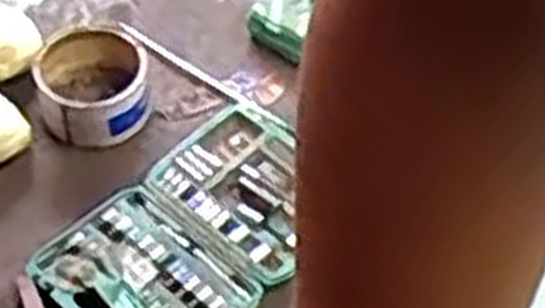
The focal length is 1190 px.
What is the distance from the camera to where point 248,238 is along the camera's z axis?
1.563 metres

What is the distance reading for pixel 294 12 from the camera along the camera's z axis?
1.782m

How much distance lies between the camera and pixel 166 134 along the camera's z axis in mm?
1698

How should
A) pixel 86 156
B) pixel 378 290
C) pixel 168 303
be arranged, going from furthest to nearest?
1. pixel 86 156
2. pixel 168 303
3. pixel 378 290

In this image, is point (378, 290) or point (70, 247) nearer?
point (378, 290)

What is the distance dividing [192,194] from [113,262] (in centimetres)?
15.0

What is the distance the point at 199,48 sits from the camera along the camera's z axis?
1.826m

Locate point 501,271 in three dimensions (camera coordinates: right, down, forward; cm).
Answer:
(8.2, 4.2, 42.7)

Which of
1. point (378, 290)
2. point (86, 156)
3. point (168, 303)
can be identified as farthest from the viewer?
point (86, 156)

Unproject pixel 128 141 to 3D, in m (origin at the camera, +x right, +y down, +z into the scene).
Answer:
(-0.201, -0.018, 1.687)

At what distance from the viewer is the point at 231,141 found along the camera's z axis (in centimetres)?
166.6

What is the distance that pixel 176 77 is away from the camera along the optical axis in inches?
69.50

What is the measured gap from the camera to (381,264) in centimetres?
41.1

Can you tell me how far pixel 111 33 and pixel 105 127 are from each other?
0.155 m

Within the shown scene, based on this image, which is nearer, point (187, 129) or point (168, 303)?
point (168, 303)

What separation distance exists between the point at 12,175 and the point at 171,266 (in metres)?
0.261

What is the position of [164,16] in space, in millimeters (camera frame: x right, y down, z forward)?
(-168, -215, 1866)

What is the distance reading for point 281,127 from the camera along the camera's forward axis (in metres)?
1.687

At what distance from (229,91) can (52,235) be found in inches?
13.47

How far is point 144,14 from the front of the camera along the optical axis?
1.857m

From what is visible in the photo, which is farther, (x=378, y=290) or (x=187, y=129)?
(x=187, y=129)

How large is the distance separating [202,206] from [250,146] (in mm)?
118

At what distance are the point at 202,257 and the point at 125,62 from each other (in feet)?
1.200
